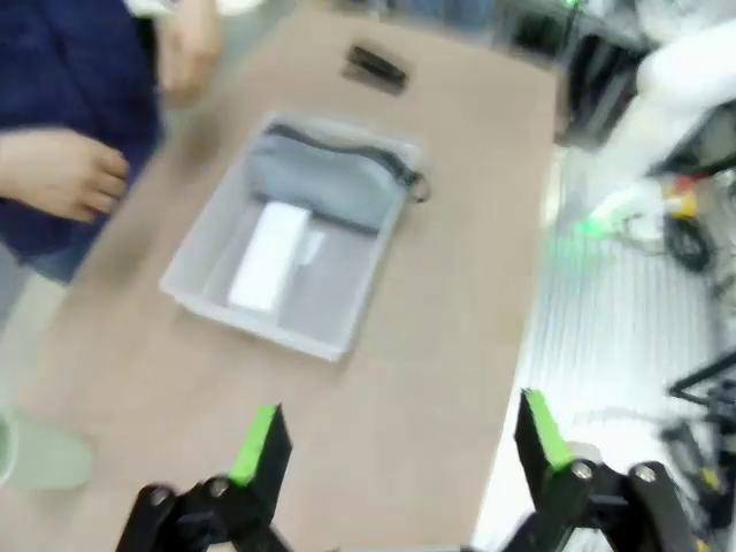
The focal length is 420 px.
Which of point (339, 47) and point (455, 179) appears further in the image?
point (339, 47)

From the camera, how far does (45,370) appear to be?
432mm

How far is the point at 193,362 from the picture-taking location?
458mm

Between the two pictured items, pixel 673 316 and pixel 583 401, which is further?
pixel 673 316

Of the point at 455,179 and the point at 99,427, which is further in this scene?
the point at 455,179

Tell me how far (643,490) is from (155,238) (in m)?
0.596

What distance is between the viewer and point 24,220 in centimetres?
44.9

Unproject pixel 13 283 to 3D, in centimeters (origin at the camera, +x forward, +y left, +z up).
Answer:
(148.0, 170.3, -0.5)

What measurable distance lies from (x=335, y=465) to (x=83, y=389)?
0.329 meters

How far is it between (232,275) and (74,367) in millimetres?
252

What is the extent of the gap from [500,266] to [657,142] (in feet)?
1.237

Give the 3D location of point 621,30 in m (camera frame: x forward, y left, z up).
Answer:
(1.232, -1.018, 1.012)

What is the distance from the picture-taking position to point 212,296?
0.497m

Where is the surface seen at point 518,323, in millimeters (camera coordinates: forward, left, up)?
(504, -190, -52)

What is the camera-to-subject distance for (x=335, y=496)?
1.312 feet

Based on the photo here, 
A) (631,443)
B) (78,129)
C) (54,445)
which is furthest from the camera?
(631,443)

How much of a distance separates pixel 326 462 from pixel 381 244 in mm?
252

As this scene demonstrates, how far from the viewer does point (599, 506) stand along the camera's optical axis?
0.275 ft

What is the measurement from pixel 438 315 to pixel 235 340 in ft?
0.812

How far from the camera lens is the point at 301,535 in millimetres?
377

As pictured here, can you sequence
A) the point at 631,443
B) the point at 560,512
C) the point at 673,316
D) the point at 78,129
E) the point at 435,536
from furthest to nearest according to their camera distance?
the point at 673,316, the point at 631,443, the point at 78,129, the point at 435,536, the point at 560,512

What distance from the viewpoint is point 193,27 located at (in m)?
0.390

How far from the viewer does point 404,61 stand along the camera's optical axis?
2.406 ft
